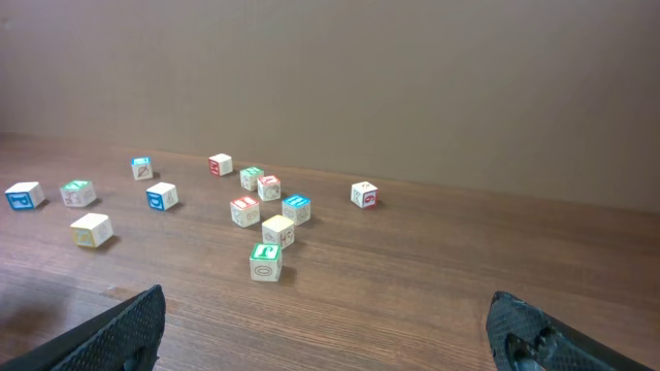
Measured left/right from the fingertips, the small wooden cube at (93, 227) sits 0.29 meters to the left.
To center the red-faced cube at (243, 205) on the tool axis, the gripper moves 0.12 meters to the left and 0.15 meters down.
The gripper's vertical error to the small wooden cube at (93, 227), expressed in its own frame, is 0.14 meters down.
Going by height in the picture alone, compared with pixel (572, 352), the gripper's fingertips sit higher.
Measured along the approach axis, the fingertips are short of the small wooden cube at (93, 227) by 0.27 meters.
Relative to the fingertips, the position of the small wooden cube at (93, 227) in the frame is higher.
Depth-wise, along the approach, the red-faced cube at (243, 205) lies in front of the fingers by 0.33 meters.
